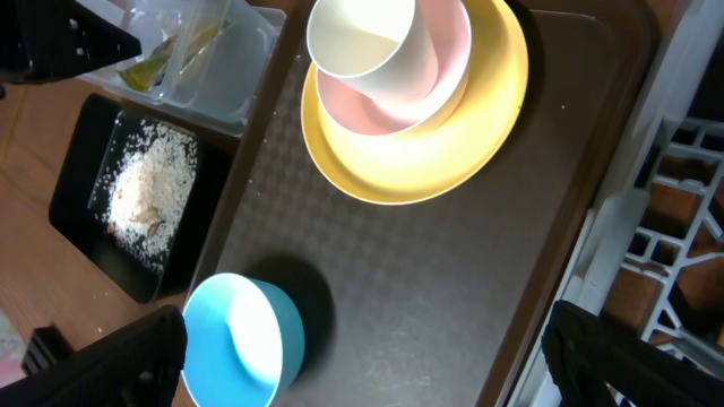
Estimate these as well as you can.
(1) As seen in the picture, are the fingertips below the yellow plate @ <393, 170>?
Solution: yes
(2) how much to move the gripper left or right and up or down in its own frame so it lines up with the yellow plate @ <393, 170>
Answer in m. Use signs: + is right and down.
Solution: [0.026, 0.029]
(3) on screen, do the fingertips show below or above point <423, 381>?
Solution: above
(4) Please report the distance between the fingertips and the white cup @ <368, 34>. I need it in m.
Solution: 0.220
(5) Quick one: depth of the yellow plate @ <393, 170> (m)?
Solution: 0.297
